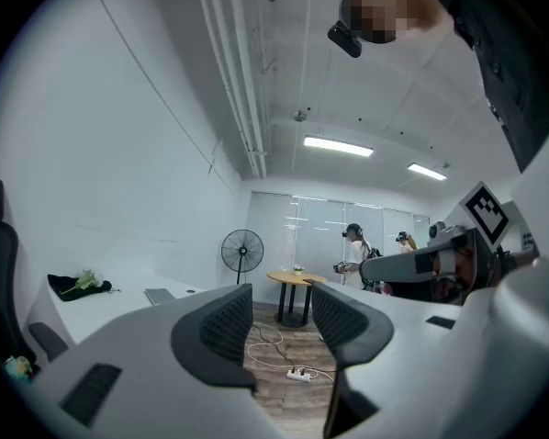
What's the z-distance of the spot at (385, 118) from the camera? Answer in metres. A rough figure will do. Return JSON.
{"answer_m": 1.86}
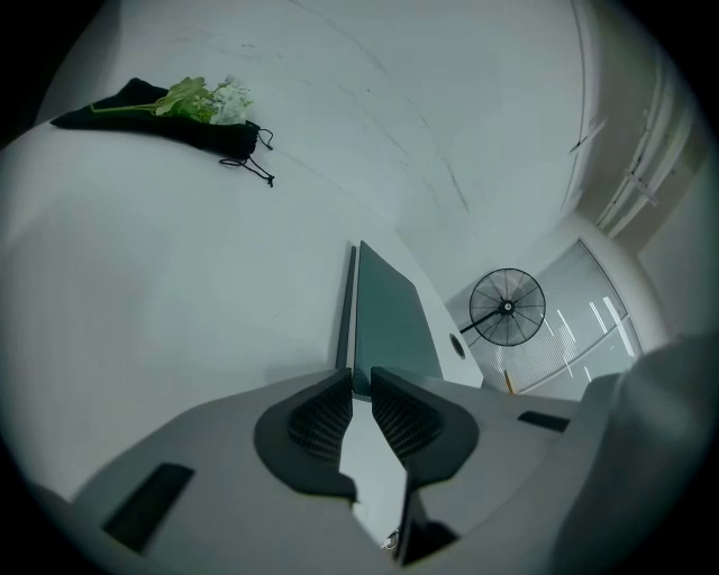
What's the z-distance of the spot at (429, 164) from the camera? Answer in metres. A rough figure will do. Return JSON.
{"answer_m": 0.46}
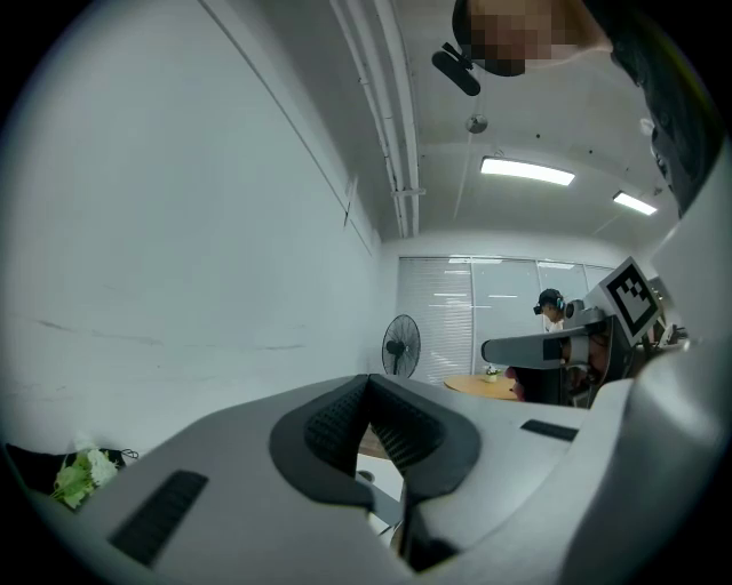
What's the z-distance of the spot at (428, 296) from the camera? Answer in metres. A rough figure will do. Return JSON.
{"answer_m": 2.33}
